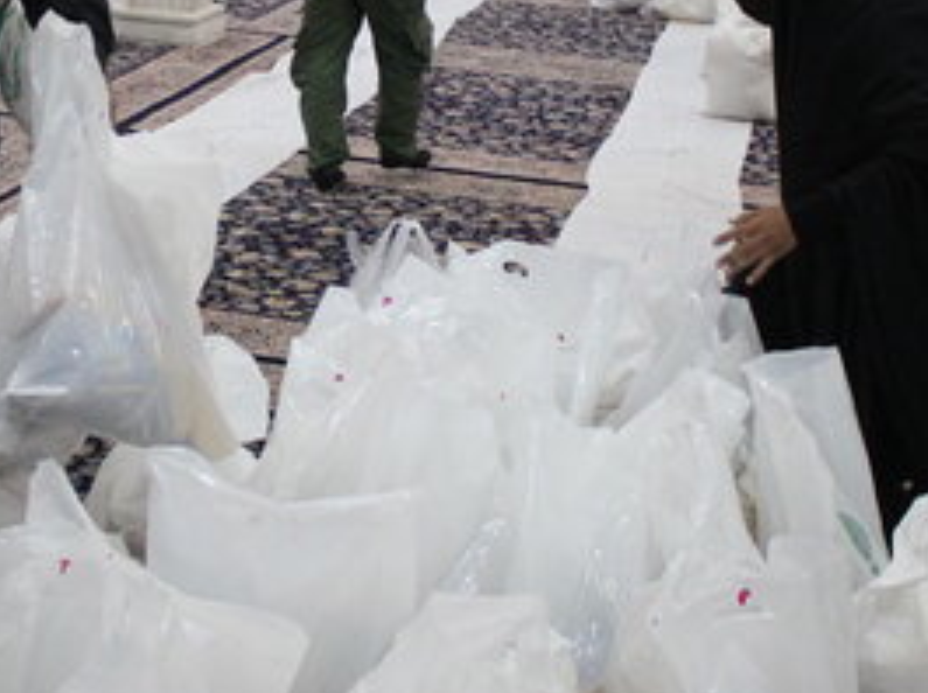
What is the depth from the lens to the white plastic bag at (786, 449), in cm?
257.8
